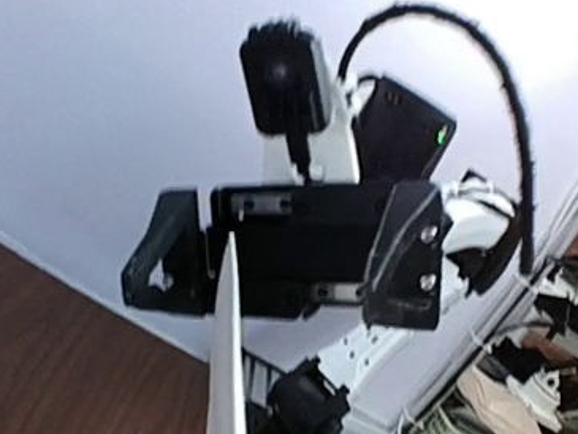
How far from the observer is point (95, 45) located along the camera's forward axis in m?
0.664

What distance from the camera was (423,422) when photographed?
809 millimetres

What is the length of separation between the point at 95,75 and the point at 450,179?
1.662 ft

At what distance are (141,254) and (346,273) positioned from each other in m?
0.102

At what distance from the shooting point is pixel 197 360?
0.724 metres

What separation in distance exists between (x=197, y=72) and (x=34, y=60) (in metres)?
0.237

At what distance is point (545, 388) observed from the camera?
4.042ft

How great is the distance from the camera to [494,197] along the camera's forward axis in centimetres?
54.1

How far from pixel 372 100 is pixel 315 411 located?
0.350 meters

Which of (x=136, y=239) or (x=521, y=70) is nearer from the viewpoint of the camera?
(x=521, y=70)

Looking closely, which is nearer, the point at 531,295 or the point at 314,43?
the point at 314,43

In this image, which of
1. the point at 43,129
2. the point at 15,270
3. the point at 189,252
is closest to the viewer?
the point at 189,252

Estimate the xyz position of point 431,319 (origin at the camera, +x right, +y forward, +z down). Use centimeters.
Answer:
(6.2, 22.1, 4.3)

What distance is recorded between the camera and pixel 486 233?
51.3 cm

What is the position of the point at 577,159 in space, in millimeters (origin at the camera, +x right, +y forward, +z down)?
(427, 710, -85)

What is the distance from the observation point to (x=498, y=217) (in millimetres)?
515

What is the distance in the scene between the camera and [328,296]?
0.855ft

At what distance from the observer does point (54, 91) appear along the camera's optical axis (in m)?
0.680

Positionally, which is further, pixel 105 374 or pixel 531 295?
pixel 531 295

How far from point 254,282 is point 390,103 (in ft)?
0.449

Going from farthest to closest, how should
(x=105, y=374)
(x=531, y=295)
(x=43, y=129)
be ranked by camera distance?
(x=531, y=295) > (x=43, y=129) > (x=105, y=374)

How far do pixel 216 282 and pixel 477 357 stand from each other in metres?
0.622

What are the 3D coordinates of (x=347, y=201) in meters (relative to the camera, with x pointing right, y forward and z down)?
(0.027, 0.241, -0.007)
